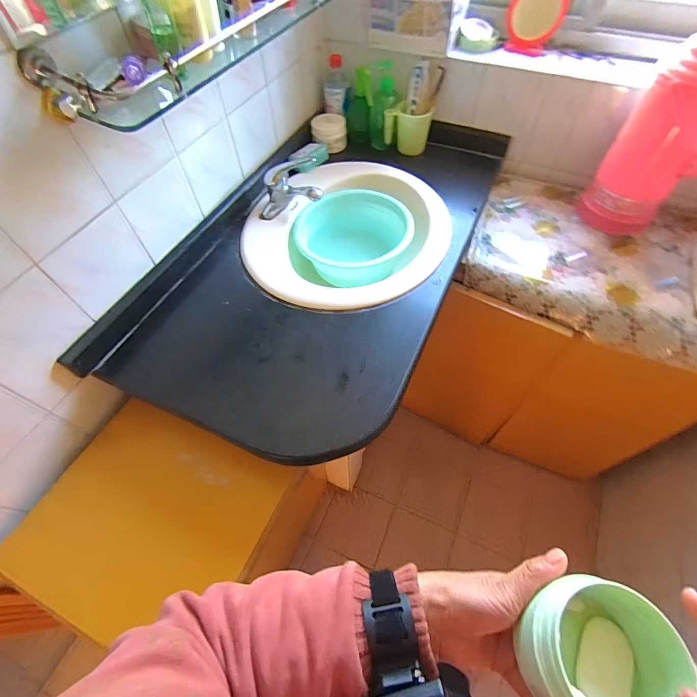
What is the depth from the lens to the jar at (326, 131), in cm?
95.4
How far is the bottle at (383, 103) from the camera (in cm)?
90.7
